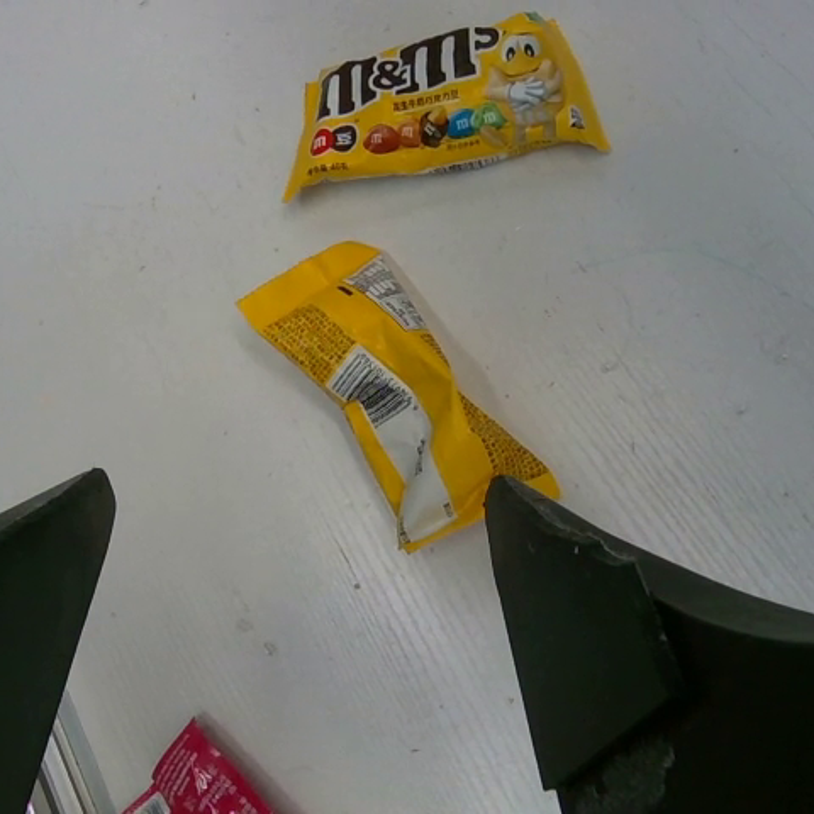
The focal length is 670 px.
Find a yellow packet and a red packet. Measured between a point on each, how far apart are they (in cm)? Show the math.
Yellow packet: at (485, 94), depth ≈ 25.0 cm
Red packet: at (195, 779), depth ≈ 27.9 cm
Difference in the image plane ≈ 29.9 cm
Depth difference = 27.9 - 25.0 = 2.9 cm
Total distance = √(difference in the image plane² + depth difference²) = √(29.9² + 2.9²) = 30.0 cm
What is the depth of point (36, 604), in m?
0.11
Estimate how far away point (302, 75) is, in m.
0.31
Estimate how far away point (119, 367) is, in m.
0.33
